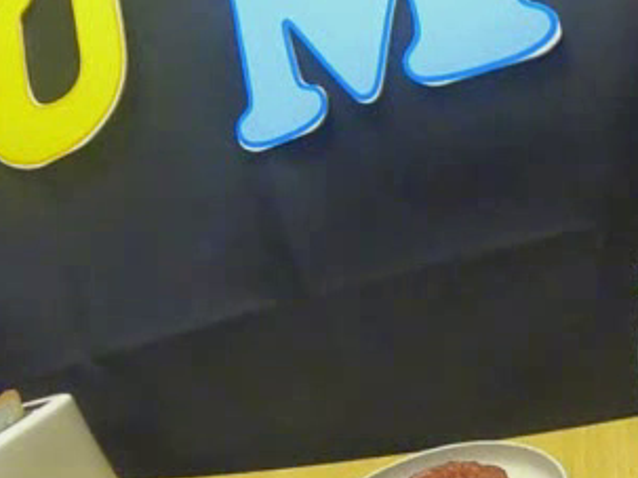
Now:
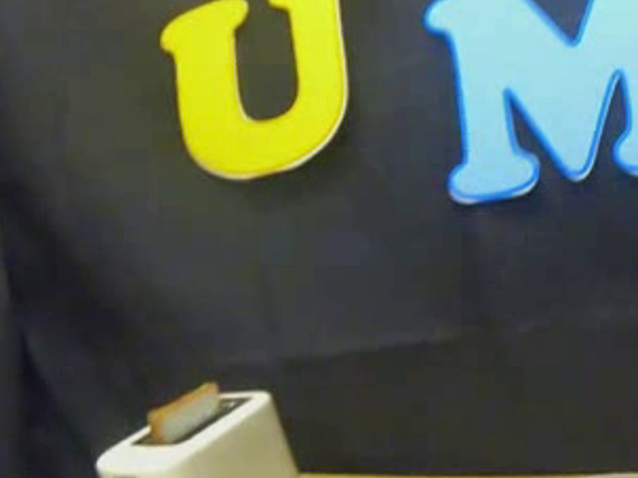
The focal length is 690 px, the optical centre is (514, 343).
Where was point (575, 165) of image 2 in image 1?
[364, 87]
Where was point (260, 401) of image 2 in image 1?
[59, 403]
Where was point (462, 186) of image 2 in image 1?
[250, 133]
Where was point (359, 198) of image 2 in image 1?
[152, 168]
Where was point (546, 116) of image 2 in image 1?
[328, 40]
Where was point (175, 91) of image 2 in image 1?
out of view
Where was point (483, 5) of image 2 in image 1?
out of view
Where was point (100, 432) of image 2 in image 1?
out of view
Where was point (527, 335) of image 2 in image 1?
[338, 294]
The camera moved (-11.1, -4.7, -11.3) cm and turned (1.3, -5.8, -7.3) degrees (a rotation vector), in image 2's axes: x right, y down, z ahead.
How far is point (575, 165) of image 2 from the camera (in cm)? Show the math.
Same point in image 1: (364, 87)
Lens distortion: too large to triangulate
Depth by eye ~ 71.7 cm
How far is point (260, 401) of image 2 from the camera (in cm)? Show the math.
Same point in image 1: (59, 403)
Lens distortion: too large to triangulate
Depth by eye ~ 72.8 cm
